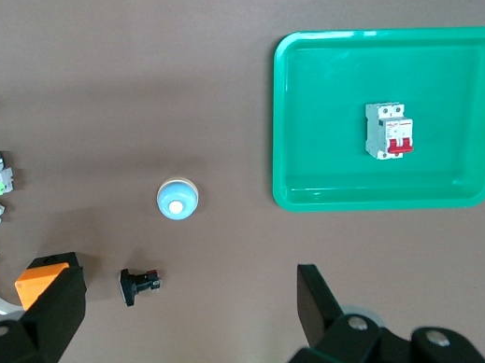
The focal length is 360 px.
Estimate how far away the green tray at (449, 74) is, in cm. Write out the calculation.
Real span ≈ 26.2 cm
Edges: (389, 30), (394, 208)
Span in pixels = sqrt((394 - 389)^2 + (208 - 30)^2) = 178 px
Depth = focal length * real span / span in pixels = 360 * 26.2 / 178 = 53.0 cm
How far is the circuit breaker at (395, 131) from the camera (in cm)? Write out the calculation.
Real span ≈ 6.1 cm
Edges: (367, 131), (412, 131)
Span in pixels = 412 - 367 = 45 px
Depth = focal length * real span / span in pixels = 360 * 6.1 / 45 = 48.8 cm
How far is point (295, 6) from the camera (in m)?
0.502
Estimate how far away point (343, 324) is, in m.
0.105
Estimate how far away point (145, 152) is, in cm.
55.3
